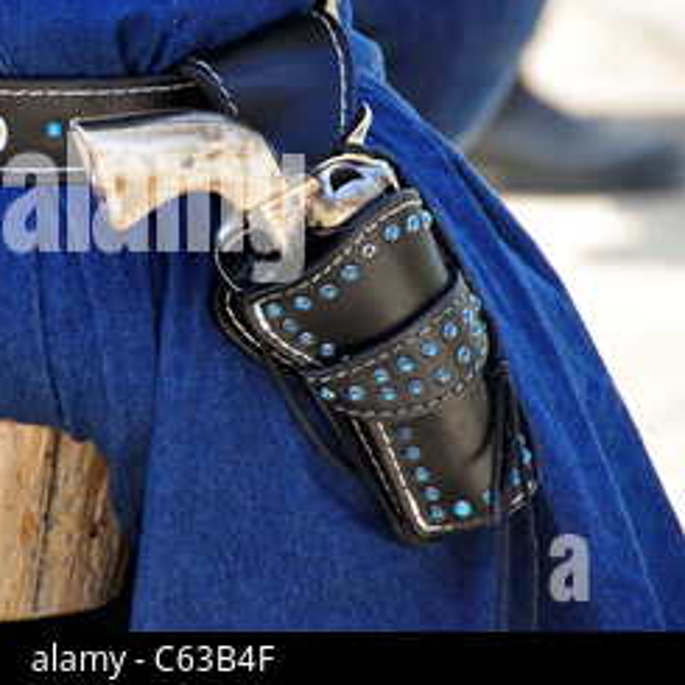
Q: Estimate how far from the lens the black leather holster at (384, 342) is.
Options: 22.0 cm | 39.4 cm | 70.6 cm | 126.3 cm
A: 126.3 cm
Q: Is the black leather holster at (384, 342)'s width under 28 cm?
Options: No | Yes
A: Yes
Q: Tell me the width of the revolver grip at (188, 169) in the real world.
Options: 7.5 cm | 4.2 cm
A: 4.2 cm
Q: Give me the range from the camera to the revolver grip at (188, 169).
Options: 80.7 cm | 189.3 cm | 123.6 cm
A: 123.6 cm
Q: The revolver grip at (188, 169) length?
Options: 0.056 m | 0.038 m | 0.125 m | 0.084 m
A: 0.125 m
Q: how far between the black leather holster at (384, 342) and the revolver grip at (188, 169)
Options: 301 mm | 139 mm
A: 139 mm
